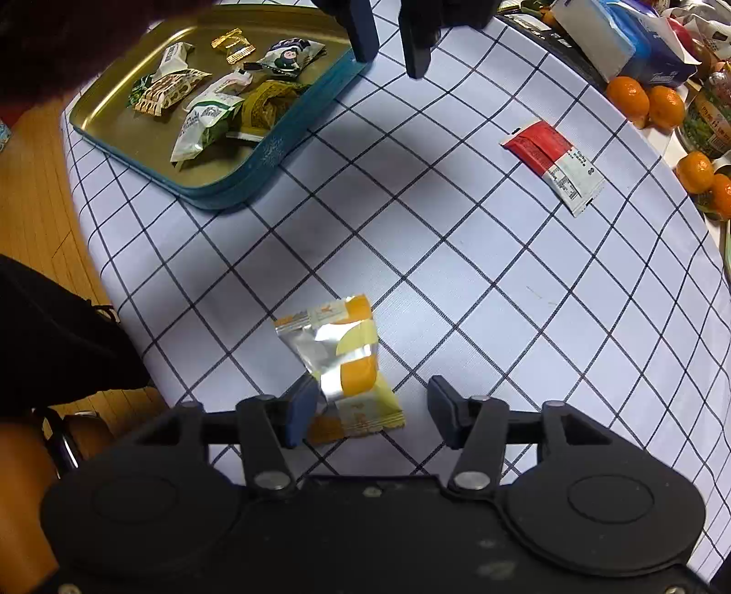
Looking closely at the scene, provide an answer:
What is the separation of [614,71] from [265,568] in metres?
0.364

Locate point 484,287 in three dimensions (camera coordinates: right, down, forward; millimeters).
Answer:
(65, -8, 195)

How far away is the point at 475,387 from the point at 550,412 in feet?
0.343

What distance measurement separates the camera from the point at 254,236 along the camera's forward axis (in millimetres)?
208

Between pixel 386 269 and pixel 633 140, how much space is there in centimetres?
22.7

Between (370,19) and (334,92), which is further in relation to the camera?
(334,92)

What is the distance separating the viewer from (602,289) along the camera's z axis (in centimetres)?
19.2

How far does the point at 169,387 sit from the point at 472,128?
10.97 inches

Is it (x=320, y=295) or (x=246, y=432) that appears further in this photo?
(x=320, y=295)

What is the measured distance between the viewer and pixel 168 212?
215 mm

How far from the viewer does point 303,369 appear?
18.6cm

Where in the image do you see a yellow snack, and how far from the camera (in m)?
(340, 360), 0.139 m

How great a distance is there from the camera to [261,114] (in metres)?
0.206

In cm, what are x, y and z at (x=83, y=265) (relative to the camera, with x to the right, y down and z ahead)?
(-97.4, -11.8, 82.9)

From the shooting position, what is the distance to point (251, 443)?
0.223ft

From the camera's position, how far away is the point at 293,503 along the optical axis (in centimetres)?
5.0

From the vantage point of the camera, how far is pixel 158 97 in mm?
222

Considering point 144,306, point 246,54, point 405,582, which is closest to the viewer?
point 405,582
